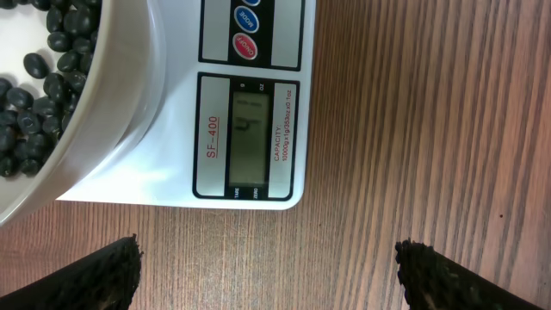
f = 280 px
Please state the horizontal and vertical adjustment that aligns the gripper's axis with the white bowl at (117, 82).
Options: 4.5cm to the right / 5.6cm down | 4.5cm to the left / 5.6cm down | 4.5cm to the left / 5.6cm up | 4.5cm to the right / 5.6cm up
4.5cm to the left / 5.6cm up
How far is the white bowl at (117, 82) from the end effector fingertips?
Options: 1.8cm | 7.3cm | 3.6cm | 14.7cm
7.3cm
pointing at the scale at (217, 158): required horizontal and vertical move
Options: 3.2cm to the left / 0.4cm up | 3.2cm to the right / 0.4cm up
3.2cm to the left / 0.4cm up
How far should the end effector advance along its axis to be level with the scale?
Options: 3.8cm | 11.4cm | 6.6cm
6.6cm
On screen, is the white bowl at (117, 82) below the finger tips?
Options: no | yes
no
